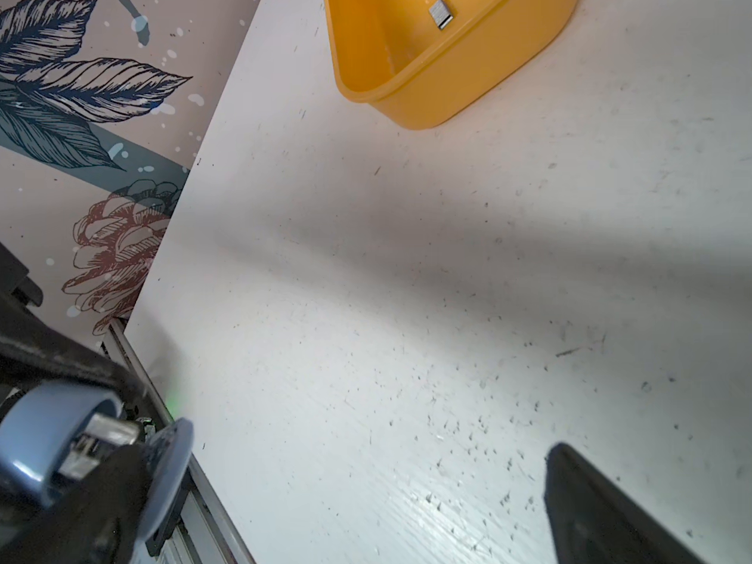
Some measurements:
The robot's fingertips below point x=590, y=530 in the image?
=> No.
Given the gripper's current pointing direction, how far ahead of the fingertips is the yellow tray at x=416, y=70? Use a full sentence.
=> The forward offset of the yellow tray from the gripper's fingertips along the gripper's axis is 18.8 cm.
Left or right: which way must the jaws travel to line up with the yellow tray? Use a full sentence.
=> From the hand's current position, the yellow tray is to the right.
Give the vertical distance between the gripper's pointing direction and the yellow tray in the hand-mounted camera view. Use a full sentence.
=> In end-effector coordinates, the vertical delta from the gripper's pointing axis to the yellow tray is 6.2 cm up.
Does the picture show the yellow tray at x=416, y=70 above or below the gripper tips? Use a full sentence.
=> In the picture, the yellow tray at x=416, y=70 is above the gripper tips.
